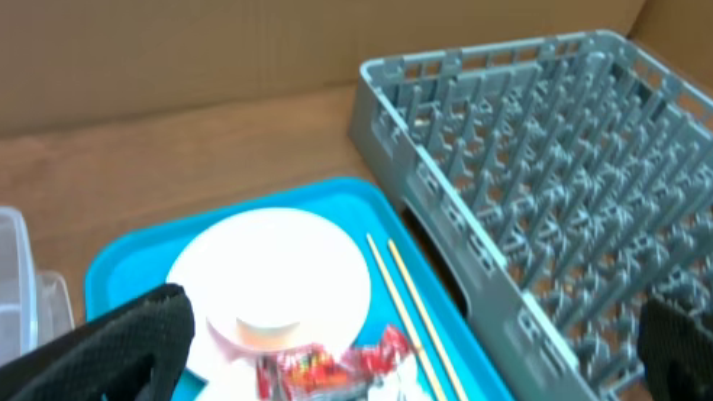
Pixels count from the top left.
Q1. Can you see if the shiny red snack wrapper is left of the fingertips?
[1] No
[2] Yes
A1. 2

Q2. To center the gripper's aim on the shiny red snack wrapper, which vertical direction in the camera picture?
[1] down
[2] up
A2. 1

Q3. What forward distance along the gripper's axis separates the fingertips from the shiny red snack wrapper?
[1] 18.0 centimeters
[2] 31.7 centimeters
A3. 1

